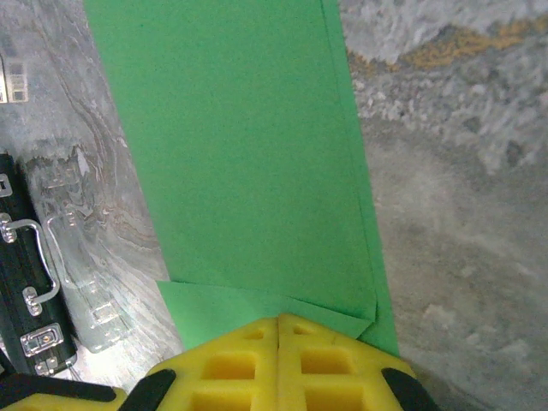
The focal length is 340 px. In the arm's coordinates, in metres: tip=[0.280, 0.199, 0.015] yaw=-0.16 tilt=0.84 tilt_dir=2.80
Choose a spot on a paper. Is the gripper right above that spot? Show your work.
Paper: at (248, 154)
Where the gripper would land: (285, 328)
Offset right in the image ~ -0.012 m
Offset up in the image ~ 0.049 m
Image right, in the arm's axes = (cos(yaw), sin(yaw)) = (cos(-0.16), sin(-0.16)) = (0.987, -0.159)
Image up, in the arm's axes = (-sin(yaw), cos(yaw)) = (0.159, 0.987)
Move = offset right * image right + offset up * image up = -0.012 * (0.987, -0.159) + 0.049 * (0.159, 0.987) = (-0.004, 0.050) m
Target = tip + move = (0.280, 0.199) + (-0.004, 0.050) = (0.276, 0.249) m
Length of the move = sqrt((-0.004)**2 + 0.050**2) = 0.050 m
Lined up (within 0.02 m)? 0.050 >= 0.02, so no
